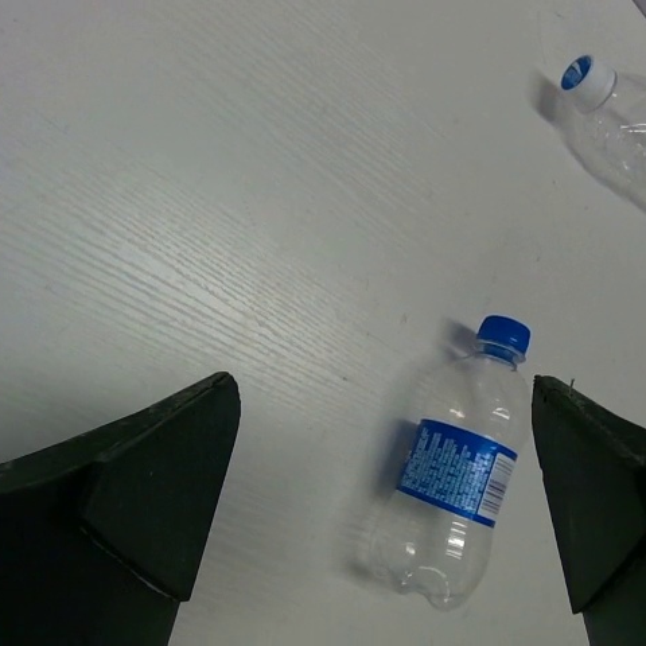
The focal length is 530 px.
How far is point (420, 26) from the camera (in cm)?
33.0
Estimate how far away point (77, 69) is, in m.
0.233
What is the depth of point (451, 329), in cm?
33.5
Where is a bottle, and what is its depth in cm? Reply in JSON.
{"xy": [431, 544], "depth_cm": 26.9}
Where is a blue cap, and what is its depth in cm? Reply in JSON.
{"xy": [499, 330], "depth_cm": 30.3}
